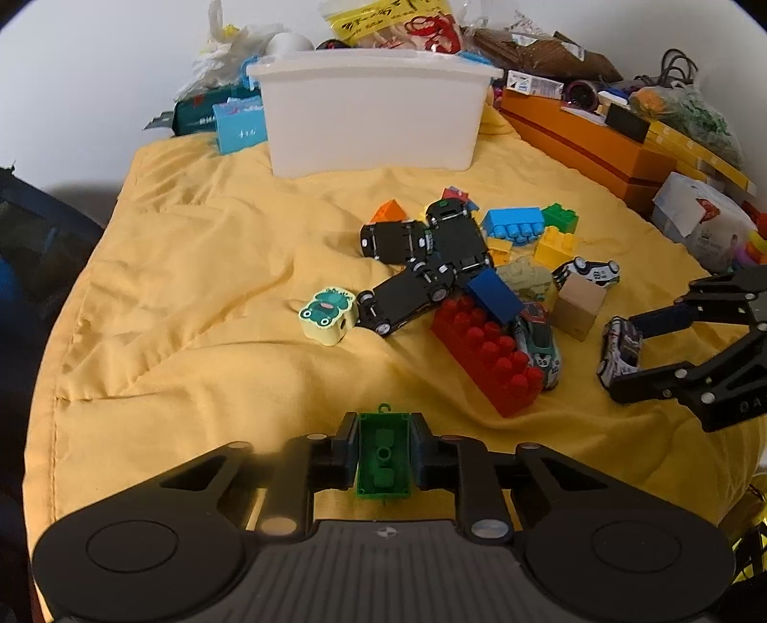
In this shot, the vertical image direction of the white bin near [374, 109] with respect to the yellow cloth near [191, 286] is up.
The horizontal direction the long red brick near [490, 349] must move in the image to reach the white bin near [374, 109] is left.
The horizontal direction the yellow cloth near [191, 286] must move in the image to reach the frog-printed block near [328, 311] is right.
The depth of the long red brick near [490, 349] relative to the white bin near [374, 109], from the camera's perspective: closer.
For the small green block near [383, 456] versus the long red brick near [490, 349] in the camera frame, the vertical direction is down.
